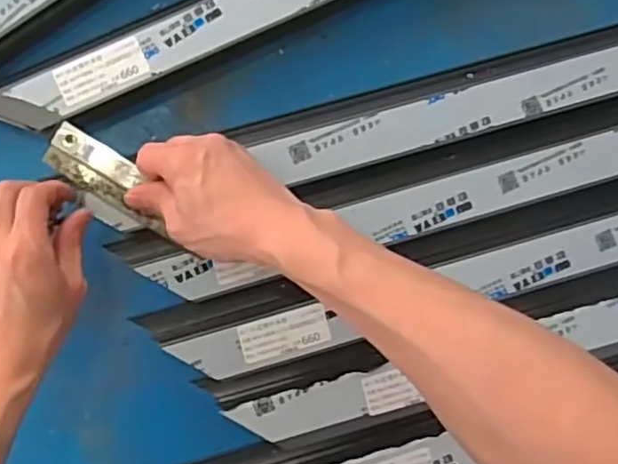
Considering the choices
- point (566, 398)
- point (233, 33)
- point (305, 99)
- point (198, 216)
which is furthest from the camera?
point (305, 99)

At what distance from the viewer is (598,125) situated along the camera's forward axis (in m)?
0.570

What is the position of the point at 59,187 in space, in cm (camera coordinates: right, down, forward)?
(-18.0, -3.2, 47.2)

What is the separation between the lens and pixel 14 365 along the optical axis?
423 millimetres

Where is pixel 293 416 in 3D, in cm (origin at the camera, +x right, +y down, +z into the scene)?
(-1.3, 14.4, 53.0)

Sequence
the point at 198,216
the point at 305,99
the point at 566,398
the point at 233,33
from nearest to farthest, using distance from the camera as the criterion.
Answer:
the point at 566,398 < the point at 198,216 < the point at 233,33 < the point at 305,99

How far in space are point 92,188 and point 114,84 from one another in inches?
3.26

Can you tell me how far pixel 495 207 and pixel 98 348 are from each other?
0.347 metres

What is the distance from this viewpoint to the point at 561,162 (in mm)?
563

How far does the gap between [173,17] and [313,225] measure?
0.741 ft

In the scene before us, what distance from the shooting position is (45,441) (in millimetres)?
549

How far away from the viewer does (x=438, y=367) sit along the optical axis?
0.358m

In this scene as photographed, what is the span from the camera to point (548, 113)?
0.561 m

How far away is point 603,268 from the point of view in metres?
0.566

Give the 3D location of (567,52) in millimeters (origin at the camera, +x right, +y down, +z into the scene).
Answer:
(219, -153, 587)

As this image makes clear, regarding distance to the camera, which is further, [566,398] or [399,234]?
[399,234]

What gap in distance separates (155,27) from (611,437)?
41.2cm

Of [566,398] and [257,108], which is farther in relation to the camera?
[257,108]

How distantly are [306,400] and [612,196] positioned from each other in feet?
1.001

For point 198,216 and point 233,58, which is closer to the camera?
point 198,216

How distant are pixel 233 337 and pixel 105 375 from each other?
0.121 meters

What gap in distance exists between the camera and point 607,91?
56.1 cm

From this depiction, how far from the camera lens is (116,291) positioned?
0.552m
